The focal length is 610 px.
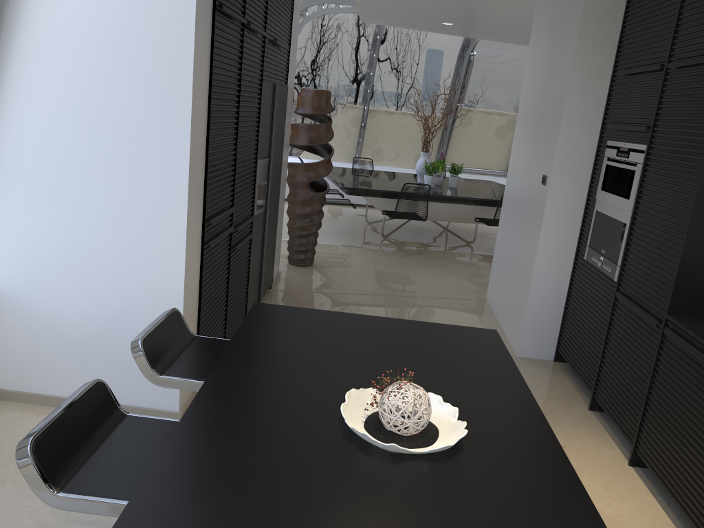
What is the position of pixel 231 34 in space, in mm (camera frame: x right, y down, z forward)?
(-648, -1234, 3272)

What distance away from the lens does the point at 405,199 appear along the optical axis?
762cm

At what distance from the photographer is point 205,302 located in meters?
3.40

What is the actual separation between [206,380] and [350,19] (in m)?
9.07

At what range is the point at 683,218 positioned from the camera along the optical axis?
300cm

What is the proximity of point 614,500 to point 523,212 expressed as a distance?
2564 millimetres

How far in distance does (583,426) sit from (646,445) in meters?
0.53

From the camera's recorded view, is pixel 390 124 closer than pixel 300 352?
No

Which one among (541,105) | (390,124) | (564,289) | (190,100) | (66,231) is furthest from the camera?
(390,124)

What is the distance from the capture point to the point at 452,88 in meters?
10.8

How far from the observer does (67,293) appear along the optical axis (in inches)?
120

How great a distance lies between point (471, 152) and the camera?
37.5 ft

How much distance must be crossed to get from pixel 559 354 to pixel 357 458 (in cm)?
347

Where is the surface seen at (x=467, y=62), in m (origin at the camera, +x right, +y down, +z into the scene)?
(1.94, -3.39, 10.27)

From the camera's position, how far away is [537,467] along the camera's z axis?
5.01 feet

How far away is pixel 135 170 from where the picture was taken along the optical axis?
9.45ft

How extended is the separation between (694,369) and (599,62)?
2266 millimetres

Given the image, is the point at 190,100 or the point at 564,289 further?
the point at 564,289

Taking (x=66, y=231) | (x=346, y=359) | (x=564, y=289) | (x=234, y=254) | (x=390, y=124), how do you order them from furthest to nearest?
1. (x=390, y=124)
2. (x=564, y=289)
3. (x=234, y=254)
4. (x=66, y=231)
5. (x=346, y=359)

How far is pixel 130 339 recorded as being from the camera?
309 centimetres

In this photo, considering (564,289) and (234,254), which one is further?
(564,289)

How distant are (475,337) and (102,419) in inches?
54.3

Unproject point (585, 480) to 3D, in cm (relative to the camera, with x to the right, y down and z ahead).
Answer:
(117, 109, 306)
